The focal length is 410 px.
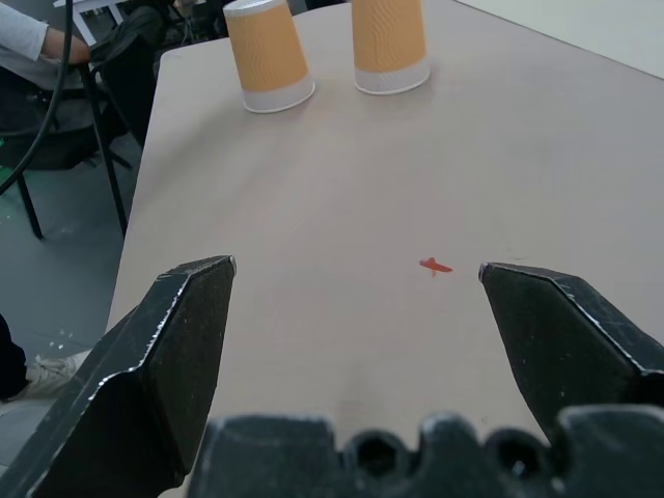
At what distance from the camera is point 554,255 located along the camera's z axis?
0.190 m

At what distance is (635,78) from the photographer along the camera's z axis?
29.2 cm

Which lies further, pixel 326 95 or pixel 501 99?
pixel 326 95

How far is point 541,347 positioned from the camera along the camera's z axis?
78mm

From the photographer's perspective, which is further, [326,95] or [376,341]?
[326,95]

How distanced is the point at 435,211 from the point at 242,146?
0.579ft

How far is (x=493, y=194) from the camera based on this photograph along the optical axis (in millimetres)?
230

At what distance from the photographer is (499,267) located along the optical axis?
0.094 meters

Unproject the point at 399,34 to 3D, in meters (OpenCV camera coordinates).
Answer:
(0.055, -0.167, 0.325)

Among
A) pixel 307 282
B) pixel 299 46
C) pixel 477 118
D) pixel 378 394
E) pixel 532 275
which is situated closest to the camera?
pixel 532 275

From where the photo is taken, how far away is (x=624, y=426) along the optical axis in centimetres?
5.0

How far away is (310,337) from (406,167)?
0.447 ft

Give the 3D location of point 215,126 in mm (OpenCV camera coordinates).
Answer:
(-105, -110, 376)

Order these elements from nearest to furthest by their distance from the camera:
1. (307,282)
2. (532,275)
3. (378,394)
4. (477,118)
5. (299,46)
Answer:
(532,275) → (378,394) → (307,282) → (477,118) → (299,46)

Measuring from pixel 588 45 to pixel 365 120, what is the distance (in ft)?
0.671

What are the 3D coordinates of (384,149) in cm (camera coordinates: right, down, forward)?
(3.8, -6.7, 28.7)

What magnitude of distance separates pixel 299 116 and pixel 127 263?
0.188 metres

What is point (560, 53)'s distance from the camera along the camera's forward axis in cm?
34.5

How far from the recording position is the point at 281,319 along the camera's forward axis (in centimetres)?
19.3

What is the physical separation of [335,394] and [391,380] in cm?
2.3

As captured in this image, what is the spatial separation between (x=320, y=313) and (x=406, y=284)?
4.3 cm

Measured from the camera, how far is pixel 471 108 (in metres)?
0.306

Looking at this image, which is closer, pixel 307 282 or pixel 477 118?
pixel 307 282
